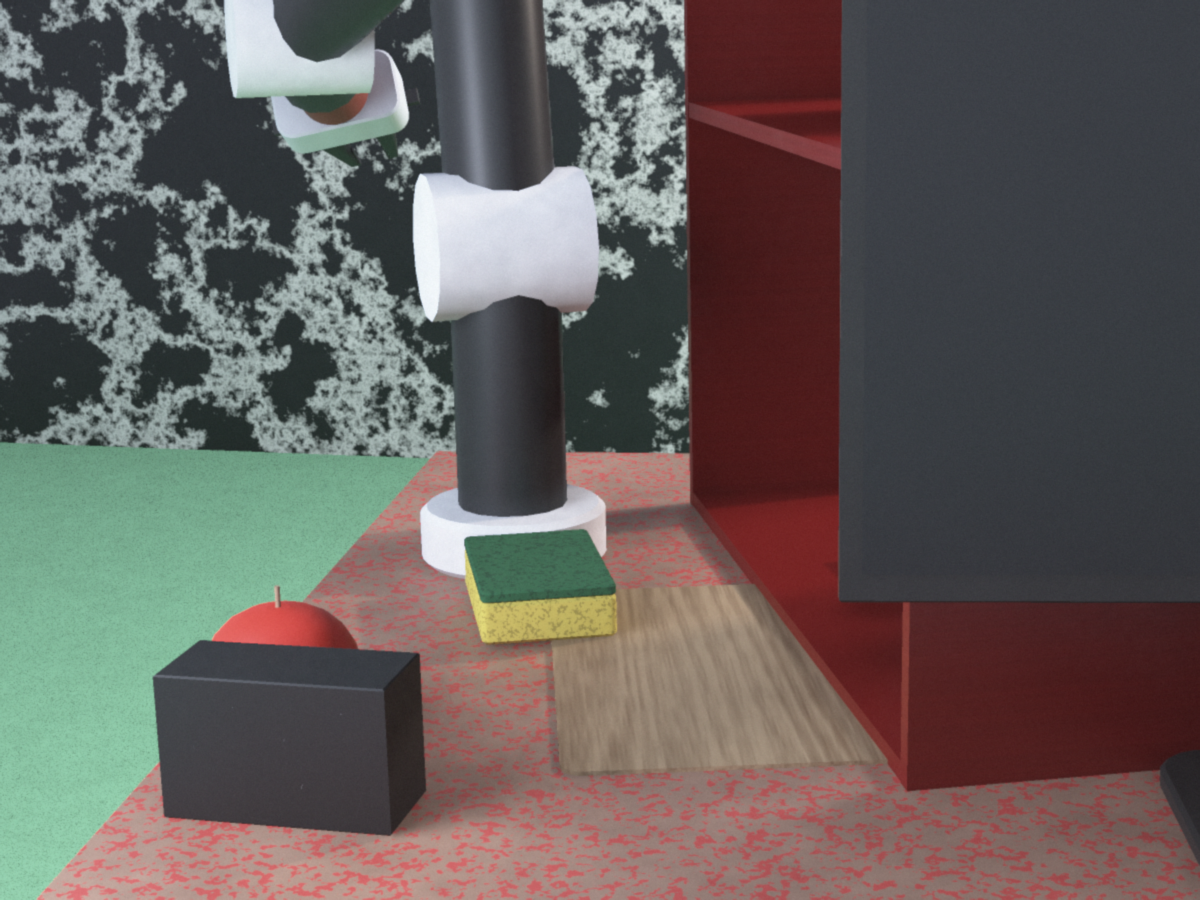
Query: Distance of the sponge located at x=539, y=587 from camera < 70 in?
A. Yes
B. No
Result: A
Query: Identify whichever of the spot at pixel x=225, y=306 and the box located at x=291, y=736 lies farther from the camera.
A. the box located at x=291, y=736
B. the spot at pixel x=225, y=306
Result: B
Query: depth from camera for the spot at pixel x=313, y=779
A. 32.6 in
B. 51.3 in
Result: A
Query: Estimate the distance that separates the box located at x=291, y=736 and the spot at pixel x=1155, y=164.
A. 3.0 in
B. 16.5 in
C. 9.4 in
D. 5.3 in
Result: B
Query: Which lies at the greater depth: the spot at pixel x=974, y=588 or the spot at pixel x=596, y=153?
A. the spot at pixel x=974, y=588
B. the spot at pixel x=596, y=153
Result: B
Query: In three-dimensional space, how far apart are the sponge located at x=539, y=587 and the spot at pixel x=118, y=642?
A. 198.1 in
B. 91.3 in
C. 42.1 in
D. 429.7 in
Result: B
